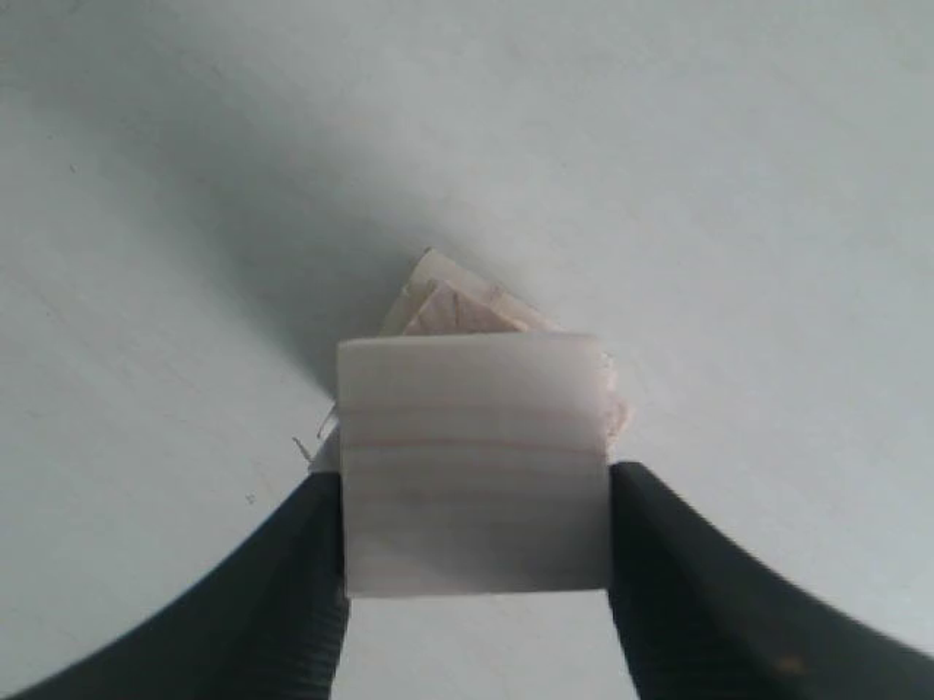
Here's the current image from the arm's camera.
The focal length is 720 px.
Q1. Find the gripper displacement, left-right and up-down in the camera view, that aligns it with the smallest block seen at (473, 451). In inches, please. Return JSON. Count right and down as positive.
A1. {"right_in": 0.0, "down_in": -0.6}

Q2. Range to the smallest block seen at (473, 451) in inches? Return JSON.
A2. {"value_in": 4.4}

